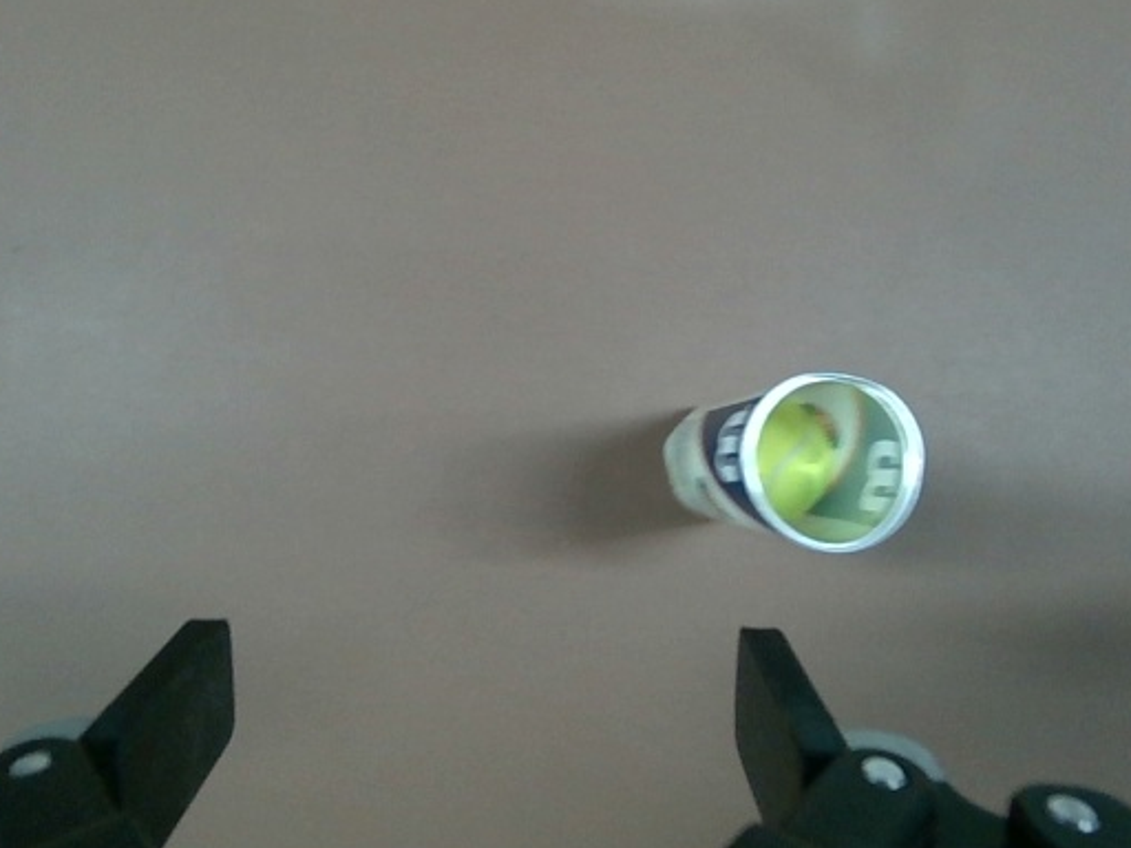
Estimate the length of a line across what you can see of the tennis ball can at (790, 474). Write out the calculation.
Physical size ≈ 7.4 cm
Edge pixels: (773, 530), (821, 374)
Size in the image = √((821 - 773)² + (530 - 374)²) = 163 px
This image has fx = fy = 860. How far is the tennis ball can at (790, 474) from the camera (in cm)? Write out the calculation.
Distance from the camera = focal length · physical size / size in the image = 860 · 7.4 / 163 = 39.0 cm
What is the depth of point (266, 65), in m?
0.592
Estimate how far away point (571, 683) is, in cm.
54.6
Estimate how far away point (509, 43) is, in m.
0.598
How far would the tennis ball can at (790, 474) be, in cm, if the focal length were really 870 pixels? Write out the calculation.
Distance from the camera = focal length · physical size / size in the image = 870 · 7.4 / 163 = 39.5 cm
